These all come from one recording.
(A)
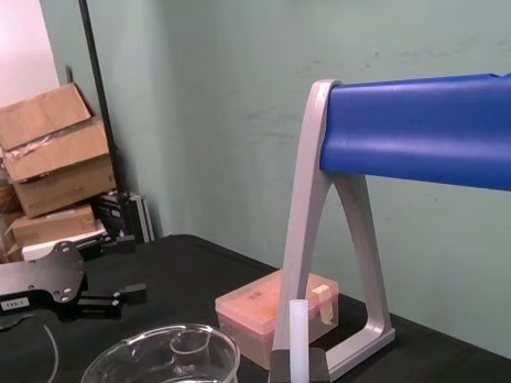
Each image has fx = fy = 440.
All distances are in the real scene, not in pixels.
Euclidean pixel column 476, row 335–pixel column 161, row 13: 3.9 feet
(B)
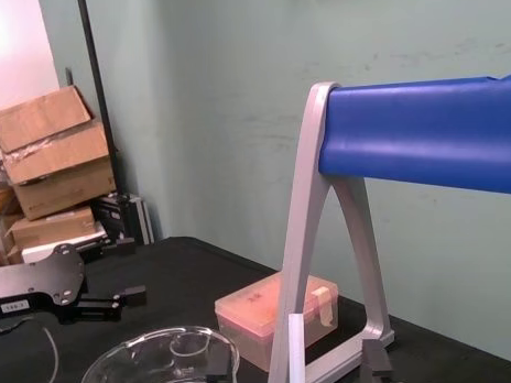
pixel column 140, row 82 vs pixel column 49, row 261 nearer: pixel column 49, row 261
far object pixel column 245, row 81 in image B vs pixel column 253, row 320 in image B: pixel column 245, row 81 in image B
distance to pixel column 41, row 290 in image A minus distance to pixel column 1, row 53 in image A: -6.2 feet
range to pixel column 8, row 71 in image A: 7.5 feet
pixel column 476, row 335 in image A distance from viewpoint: 2.3 feet
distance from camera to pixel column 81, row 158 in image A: 5.7 feet
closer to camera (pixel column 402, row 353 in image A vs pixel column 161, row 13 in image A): pixel column 402, row 353 in image A
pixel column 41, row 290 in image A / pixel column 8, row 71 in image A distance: 7.6 feet
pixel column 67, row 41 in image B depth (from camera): 7.0 feet
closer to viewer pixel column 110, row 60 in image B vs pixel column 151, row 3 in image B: pixel column 151, row 3 in image B
